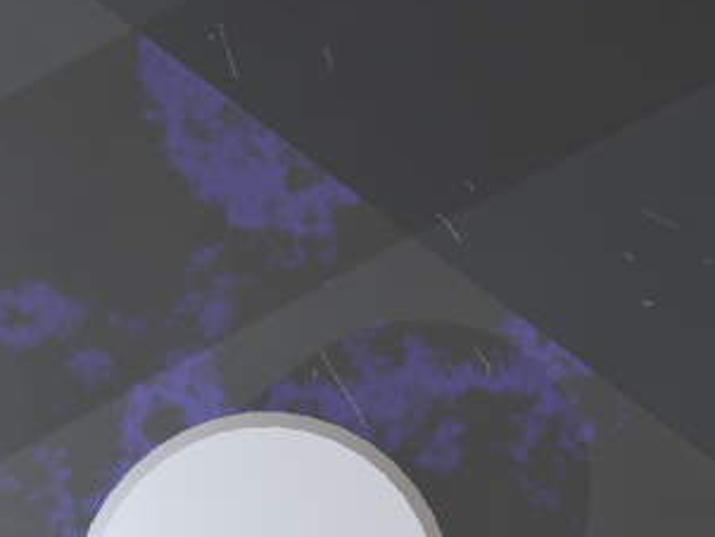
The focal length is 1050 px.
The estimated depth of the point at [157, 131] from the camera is 29 centimetres.
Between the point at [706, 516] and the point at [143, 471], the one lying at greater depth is the point at [706, 516].
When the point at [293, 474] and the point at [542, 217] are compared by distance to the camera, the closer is the point at [293, 474].
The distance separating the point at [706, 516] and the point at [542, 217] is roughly 9 centimetres.
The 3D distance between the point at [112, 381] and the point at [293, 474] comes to 7 centimetres.
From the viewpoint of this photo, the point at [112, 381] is 27 centimetres away.
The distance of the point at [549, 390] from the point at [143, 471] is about 11 centimetres.
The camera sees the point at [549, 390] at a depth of 28 centimetres.
